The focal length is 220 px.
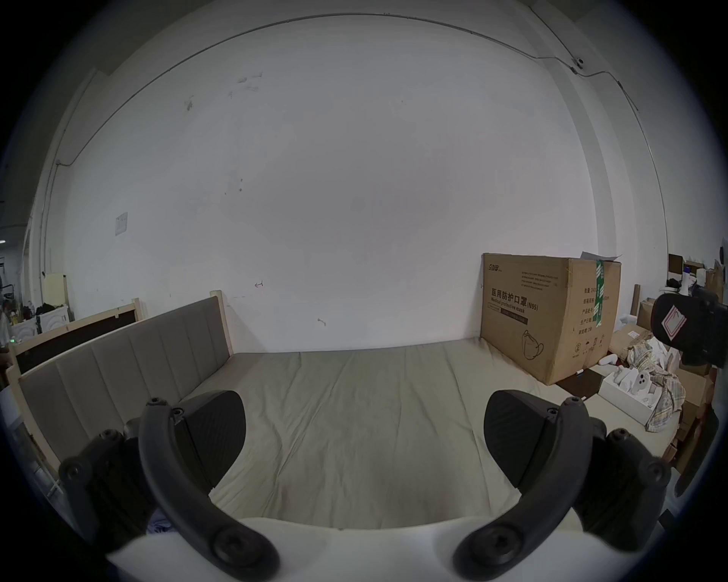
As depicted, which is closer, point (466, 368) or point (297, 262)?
point (466, 368)

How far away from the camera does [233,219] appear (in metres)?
1.015

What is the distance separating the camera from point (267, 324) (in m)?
1.122

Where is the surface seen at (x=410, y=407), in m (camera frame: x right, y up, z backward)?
(0.154, -0.384, -0.646)

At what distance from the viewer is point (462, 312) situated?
46.14 inches

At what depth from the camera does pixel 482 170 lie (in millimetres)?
1037

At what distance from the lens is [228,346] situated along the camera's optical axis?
3.528 feet

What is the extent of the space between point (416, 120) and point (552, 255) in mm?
1280

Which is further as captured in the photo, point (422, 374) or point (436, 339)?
point (436, 339)

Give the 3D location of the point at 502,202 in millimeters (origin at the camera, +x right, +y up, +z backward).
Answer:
(844, 550, -1073)

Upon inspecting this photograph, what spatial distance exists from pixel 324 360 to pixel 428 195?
1019 mm

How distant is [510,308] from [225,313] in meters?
1.535

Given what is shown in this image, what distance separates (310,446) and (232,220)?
1141 millimetres

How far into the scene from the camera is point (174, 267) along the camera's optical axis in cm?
102.3

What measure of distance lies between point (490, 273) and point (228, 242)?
4.823ft

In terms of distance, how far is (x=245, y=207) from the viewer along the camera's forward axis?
3.311ft

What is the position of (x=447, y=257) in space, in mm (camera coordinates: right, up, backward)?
(457, 188, -1117)

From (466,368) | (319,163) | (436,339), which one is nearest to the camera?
(466,368)

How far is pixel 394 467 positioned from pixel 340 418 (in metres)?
0.252

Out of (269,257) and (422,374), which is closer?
(422,374)

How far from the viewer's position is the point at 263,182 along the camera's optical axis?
0.994 m

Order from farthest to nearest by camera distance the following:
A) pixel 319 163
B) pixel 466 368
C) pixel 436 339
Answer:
pixel 436 339
pixel 319 163
pixel 466 368

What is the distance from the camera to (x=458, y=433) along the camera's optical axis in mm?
492
